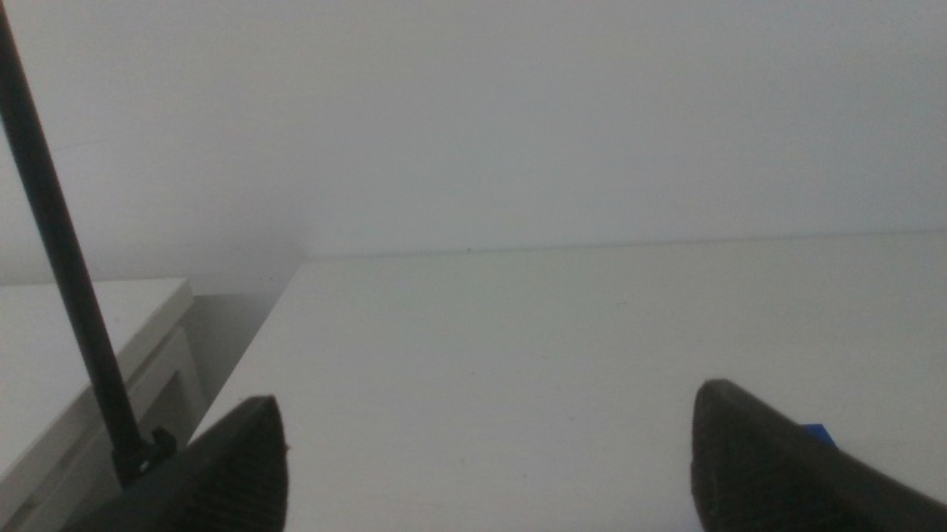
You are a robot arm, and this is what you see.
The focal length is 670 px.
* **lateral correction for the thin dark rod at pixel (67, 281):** left
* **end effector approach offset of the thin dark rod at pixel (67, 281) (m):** 0.298
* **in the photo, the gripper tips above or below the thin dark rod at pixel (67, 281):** below
